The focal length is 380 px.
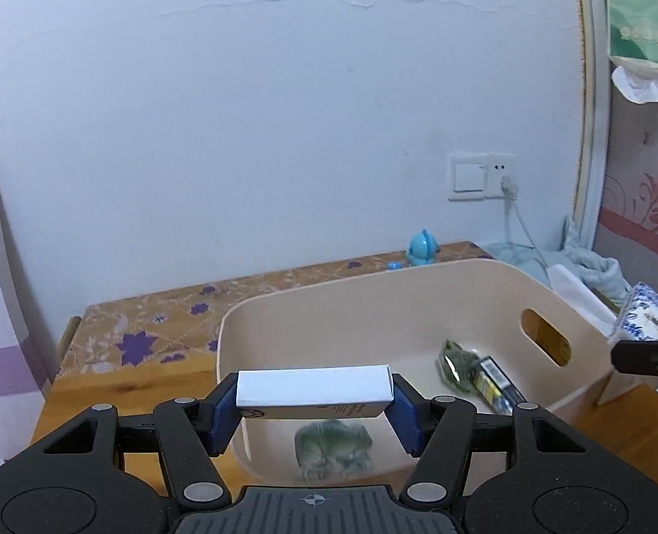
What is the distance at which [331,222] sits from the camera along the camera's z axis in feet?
2.118

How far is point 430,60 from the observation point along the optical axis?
0.567m

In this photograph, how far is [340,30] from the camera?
1.679 ft

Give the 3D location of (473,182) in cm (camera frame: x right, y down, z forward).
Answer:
(28.0, -16.5, 68.6)

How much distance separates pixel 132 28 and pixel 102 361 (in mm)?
484

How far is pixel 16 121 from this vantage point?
412mm

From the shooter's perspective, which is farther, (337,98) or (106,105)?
(337,98)

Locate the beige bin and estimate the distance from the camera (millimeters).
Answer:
[367,299], 370 millimeters

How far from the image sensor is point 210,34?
0.464 metres

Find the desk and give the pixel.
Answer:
(641,431)

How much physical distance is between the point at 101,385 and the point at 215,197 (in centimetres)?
32.9

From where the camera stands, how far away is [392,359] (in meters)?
0.406

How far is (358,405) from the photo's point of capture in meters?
0.126

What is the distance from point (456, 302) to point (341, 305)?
13.2 cm

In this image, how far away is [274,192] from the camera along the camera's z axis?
595 mm

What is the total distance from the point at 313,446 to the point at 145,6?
1.989ft

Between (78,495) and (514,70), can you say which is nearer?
(78,495)

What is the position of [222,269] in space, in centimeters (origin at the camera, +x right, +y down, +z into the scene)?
(-17.9, 0.4, 62.5)

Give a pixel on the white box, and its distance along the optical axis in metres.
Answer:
[311, 393], 0.127 metres
